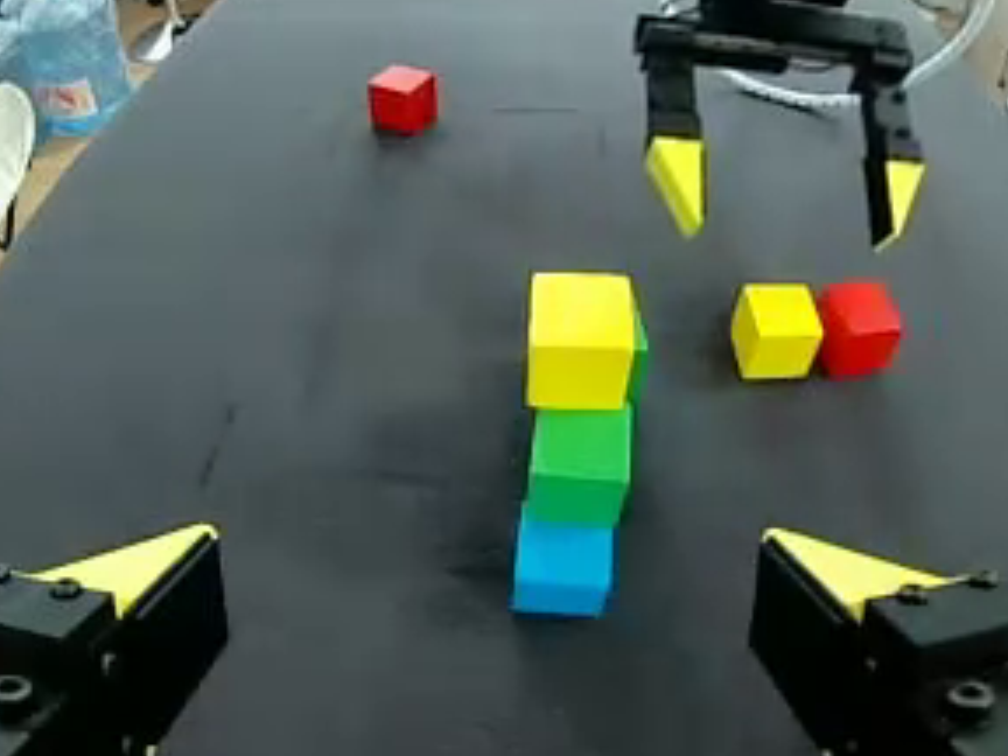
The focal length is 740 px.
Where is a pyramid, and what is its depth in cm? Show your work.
Location: (582, 453)
Endpoints: (530, 441), (631, 447)
Span in pixels = √((631 − 530)² + (447 − 441)²) = 101 px
True span ≈ 3.1 cm
Distance from the camera = focal length × true span ÷ span in pixels = 740 × 3.1 ÷ 101 = 22.7 cm
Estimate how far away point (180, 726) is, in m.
0.200
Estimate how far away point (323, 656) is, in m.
0.223
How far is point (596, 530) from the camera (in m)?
0.226
